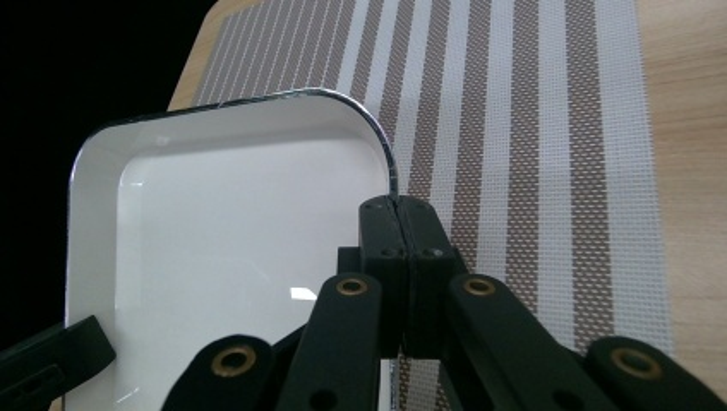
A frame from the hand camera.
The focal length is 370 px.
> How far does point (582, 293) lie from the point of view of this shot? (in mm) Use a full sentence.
Point (582, 293) sits 127 mm from the camera.
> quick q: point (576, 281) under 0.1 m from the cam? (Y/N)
N.
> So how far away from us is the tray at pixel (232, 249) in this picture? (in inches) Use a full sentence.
The depth of the tray at pixel (232, 249) is 6.2 in.
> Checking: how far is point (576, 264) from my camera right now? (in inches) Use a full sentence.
From where the picture was taken, point (576, 264) is about 5.1 in away.
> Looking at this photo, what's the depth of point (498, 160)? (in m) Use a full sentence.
The camera sees point (498, 160) at a depth of 0.160 m.
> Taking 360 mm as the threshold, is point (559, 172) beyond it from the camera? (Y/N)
N.
